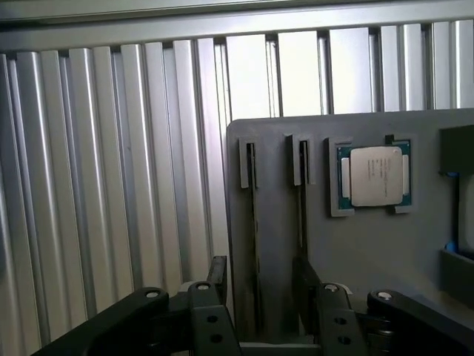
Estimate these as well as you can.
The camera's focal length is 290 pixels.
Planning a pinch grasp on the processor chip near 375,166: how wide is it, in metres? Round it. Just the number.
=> 0.04
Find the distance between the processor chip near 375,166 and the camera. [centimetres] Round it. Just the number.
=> 21
